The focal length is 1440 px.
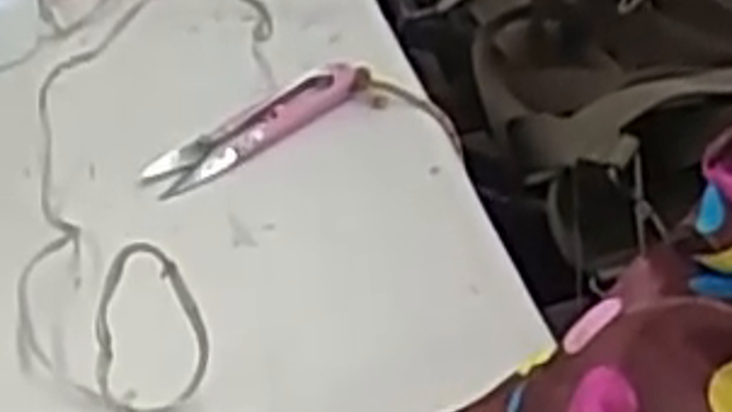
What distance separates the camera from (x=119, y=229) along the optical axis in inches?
19.57

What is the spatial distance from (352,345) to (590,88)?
1.674 feet

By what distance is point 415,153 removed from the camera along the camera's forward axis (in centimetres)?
53.2

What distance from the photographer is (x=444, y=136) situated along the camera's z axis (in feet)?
1.770

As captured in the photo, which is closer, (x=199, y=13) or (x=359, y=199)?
(x=359, y=199)

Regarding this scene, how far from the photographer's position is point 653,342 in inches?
12.73

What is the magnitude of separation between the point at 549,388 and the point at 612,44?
0.643 m

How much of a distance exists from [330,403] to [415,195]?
0.113m

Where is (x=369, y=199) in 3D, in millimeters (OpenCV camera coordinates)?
(1, -2, 516)

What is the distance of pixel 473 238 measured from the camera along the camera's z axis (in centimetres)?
48.8

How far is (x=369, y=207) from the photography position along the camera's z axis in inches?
20.21

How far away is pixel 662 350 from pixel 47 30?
1.249 ft

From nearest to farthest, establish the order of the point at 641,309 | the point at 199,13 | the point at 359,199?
the point at 641,309 < the point at 359,199 < the point at 199,13

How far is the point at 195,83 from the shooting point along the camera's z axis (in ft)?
1.936

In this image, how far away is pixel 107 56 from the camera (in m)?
0.526

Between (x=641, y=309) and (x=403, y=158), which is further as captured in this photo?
(x=403, y=158)

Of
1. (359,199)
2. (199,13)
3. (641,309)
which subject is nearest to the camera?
(641,309)

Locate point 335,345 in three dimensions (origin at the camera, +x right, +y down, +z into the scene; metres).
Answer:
(-0.010, 0.043, 0.452)

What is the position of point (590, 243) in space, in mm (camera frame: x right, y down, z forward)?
(111, 18, 733)

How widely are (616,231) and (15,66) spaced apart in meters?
0.310

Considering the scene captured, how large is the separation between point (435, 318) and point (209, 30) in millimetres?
201

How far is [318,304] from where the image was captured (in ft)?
1.543
